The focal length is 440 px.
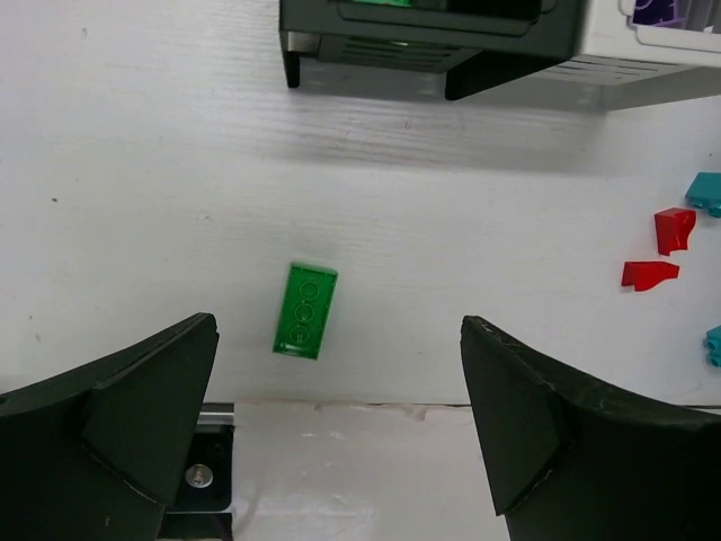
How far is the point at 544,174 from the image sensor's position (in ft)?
1.001

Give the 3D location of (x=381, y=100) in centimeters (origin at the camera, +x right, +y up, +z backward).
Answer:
(1.9, 11.0, -28.1)

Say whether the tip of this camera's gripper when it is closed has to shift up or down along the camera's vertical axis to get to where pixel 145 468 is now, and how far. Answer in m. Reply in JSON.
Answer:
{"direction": "down", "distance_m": 0.028}

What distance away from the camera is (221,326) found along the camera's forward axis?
0.306 m

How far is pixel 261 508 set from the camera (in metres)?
0.344

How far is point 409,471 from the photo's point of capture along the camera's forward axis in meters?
0.350

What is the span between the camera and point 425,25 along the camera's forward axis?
152 millimetres

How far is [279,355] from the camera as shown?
317 millimetres

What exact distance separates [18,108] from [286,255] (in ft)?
0.590

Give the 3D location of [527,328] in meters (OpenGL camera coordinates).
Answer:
(0.133, -0.041, -0.334)

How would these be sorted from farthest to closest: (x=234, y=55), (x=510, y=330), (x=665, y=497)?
1. (x=510, y=330)
2. (x=234, y=55)
3. (x=665, y=497)

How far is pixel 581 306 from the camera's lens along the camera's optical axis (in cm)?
33.4

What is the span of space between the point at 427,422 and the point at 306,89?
0.253m

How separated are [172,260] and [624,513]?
0.281 metres

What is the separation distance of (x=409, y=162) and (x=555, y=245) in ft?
0.409

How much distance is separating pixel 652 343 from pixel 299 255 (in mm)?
289

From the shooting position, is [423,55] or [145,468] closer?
[145,468]

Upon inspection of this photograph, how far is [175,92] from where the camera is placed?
10.47 inches

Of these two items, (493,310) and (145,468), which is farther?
(493,310)

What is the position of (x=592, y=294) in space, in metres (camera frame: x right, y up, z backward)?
(0.182, -0.015, -0.333)

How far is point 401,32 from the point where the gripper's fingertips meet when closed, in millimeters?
103

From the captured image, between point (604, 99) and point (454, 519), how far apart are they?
0.341 m

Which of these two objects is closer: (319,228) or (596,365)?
(319,228)

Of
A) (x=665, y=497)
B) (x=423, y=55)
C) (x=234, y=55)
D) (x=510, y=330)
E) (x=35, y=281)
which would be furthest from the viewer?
(x=510, y=330)

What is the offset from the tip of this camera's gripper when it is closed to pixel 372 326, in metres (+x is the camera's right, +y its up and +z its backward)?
(0.020, -0.020, -0.170)

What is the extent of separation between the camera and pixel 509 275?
12.64 inches

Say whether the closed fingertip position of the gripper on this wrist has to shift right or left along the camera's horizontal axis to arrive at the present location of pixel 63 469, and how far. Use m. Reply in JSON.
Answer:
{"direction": "left", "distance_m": 0.043}
